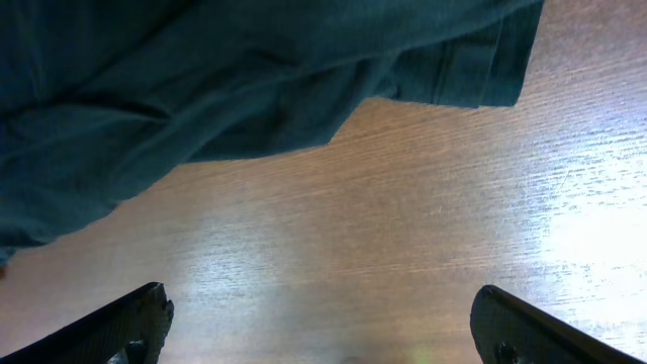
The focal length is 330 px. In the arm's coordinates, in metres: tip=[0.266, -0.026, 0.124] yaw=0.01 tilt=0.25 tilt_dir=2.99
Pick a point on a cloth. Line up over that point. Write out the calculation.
Cloth: pixel (152, 85)
Where the gripper would land: (371, 158)
Gap right in the image ≈ -0.150 m
Gap up in the image ≈ 0.043 m
Image right, in the arm's axes = (cos(yaw), sin(yaw)) = (cos(0.01), sin(0.01)) = (1.000, 0.010)
Image up, in the arm's axes = (-sin(yaw), cos(yaw)) = (-0.010, 1.000)
Move = gap right · image right + gap up · image up = -0.150 · (1.000, 0.010) + 0.043 · (-0.010, 1.000) = (-0.150, 0.041) m
Goal = tip + move = (0.266, -0.026) + (-0.150, 0.041) = (0.116, 0.015) m
Length of the move = √((-0.150)² + 0.041²) = 0.156 m
Lined up already (within 0.02 m)? 0.156 ≥ 0.02, so no
